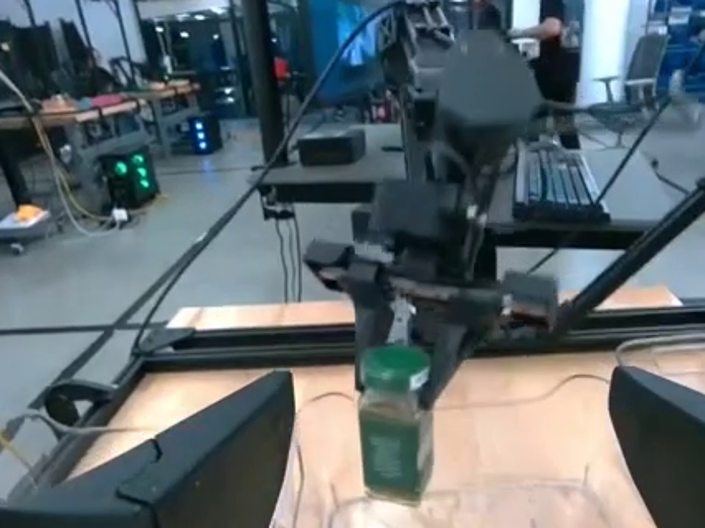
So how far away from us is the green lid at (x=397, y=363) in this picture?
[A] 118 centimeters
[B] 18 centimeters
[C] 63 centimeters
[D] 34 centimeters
[D] 34 centimeters
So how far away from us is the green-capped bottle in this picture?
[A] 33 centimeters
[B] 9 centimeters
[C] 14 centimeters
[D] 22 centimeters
[A] 33 centimeters
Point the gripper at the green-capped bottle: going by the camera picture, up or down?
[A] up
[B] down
[B] down
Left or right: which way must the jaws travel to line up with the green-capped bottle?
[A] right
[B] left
[B] left
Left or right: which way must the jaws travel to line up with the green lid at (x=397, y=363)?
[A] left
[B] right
[A] left
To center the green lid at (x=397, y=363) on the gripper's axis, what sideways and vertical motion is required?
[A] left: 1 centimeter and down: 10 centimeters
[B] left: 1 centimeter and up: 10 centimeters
[A] left: 1 centimeter and down: 10 centimeters
